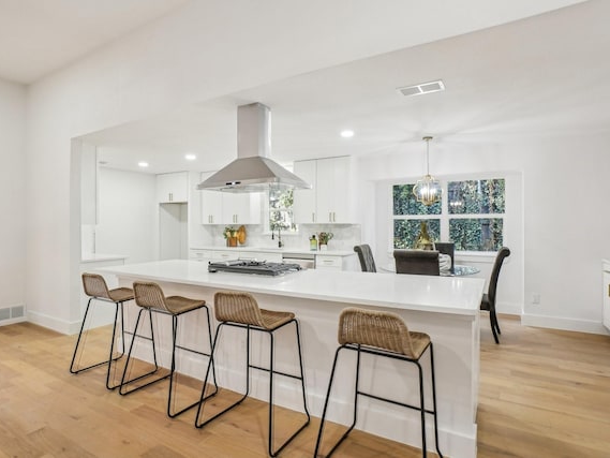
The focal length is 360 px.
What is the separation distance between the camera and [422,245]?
411 centimetres

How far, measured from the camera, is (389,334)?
1.72 metres

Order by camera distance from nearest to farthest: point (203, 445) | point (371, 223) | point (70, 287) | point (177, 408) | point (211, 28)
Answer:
point (203, 445)
point (177, 408)
point (211, 28)
point (70, 287)
point (371, 223)

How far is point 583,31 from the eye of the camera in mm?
1927

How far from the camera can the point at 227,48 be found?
9.63ft

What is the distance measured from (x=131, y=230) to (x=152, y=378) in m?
4.68

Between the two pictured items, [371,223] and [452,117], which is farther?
[371,223]

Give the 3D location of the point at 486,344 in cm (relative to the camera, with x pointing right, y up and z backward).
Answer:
(194, -124, -374)

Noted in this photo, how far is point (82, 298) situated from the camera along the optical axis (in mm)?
4476

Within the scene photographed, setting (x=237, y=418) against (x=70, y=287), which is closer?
(x=237, y=418)

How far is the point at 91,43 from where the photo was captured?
391 centimetres

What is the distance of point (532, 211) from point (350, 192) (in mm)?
2428

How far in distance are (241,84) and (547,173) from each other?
3.81 m

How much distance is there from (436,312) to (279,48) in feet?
6.97

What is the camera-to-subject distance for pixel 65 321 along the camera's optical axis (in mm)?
4391

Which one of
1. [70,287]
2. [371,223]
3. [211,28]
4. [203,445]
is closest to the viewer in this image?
[203,445]

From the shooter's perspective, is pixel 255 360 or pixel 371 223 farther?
pixel 371 223

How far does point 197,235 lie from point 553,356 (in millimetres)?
6013

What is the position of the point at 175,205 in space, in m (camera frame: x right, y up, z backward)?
(-2.75, 0.50, -7.68)

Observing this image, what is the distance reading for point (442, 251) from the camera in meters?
4.83

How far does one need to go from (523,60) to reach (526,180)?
103 inches

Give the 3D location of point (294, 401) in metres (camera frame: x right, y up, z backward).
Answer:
(-0.07, -1.21, -2.50)

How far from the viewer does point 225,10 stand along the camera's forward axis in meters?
2.93
